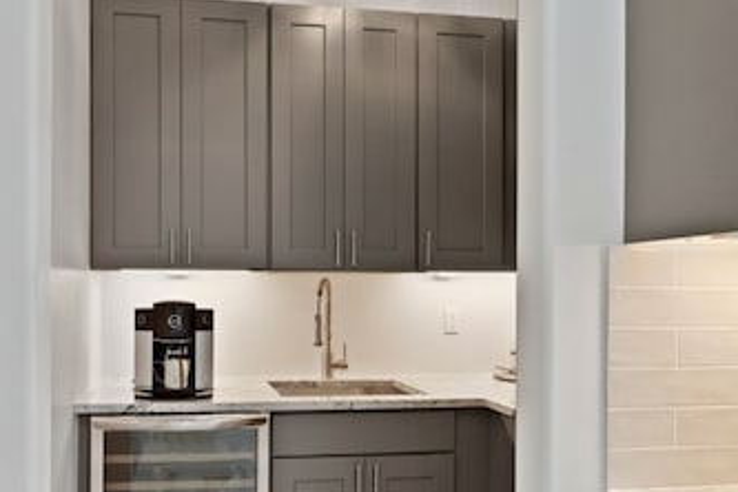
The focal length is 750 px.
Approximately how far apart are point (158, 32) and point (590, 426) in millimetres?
2329

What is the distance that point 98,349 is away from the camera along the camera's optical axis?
123 inches

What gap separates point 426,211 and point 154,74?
1.27 metres

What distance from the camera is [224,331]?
11.0ft

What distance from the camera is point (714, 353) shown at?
1524mm

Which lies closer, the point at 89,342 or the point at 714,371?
the point at 714,371

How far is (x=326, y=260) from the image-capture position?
3160 mm

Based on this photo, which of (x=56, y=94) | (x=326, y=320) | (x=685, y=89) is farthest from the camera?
(x=326, y=320)

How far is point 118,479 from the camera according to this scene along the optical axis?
2.59 metres

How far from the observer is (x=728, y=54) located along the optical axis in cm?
129

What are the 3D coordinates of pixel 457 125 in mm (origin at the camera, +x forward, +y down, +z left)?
(3358, -515, -367)

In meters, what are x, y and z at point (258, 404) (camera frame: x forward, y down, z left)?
(2.73, 0.59, 0.41)

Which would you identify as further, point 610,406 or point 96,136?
point 96,136

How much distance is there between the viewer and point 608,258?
148 cm

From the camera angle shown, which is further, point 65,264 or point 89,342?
point 89,342

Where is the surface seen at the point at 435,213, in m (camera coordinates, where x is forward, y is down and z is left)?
(3.31, -0.13, -0.27)

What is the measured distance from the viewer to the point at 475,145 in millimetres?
3368

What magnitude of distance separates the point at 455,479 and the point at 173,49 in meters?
2.04

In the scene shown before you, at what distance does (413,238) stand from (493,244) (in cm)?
36

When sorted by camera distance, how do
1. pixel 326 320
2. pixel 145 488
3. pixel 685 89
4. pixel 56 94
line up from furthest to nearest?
pixel 326 320
pixel 145 488
pixel 56 94
pixel 685 89

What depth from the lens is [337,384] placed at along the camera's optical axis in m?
3.38

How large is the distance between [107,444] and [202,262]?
815 mm

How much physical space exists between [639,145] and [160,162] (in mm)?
2020
